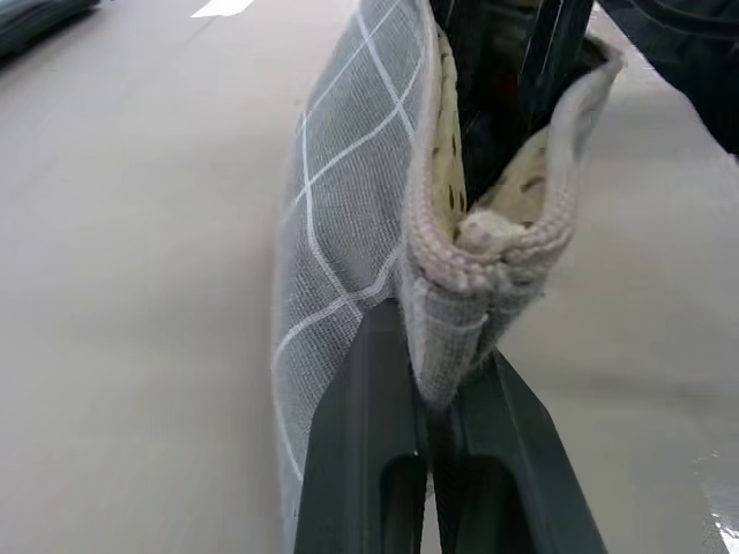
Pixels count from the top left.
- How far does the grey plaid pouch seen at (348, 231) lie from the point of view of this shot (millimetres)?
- 104 mm
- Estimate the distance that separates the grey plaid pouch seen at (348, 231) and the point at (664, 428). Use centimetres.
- 9.7 cm
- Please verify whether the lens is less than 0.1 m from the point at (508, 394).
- yes
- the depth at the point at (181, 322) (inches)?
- 6.2 in
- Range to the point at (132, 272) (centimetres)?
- 17.9 cm
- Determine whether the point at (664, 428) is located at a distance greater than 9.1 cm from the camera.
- yes
